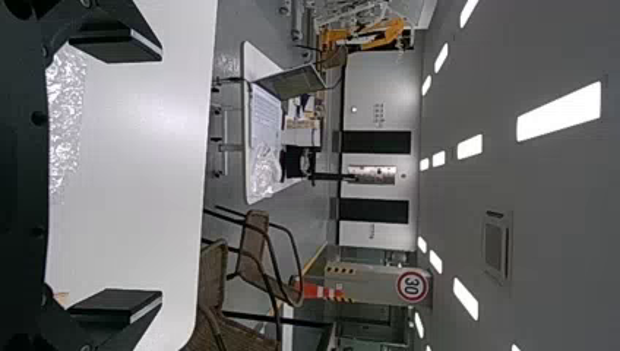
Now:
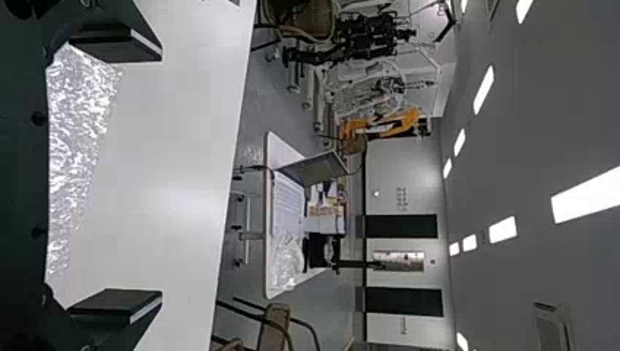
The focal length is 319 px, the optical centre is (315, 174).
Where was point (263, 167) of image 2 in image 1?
[241, 79]
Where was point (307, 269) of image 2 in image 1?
[284, 179]
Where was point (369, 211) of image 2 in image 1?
[346, 127]
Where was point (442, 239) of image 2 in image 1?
[414, 155]
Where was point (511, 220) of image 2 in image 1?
[478, 137]
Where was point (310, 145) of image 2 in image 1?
[288, 56]
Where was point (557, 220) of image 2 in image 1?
[519, 138]
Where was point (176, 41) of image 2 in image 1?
out of view
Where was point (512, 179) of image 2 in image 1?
[486, 98]
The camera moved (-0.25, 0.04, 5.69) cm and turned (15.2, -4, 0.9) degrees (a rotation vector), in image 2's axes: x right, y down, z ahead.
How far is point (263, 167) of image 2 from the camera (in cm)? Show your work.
Same point in image 1: (241, 79)
Lens distortion: small
With the camera's turn undone = (241, 79) rotated by (-15.2, 4, -0.9) degrees = (266, 168)
Shift in x = 266 - 263 = 3 px, too small to triangulate
Depth by eye ≈ 112.8 cm
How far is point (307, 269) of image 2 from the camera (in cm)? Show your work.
Same point in image 1: (284, 179)
Lens distortion: small
With the camera's turn undone = (284, 179) rotated by (-15.2, 4, -0.9) degrees = (306, 266)
Shift in y = 266 - 269 = -3 px, too small to triangulate
Depth by eye ≈ 153.1 cm
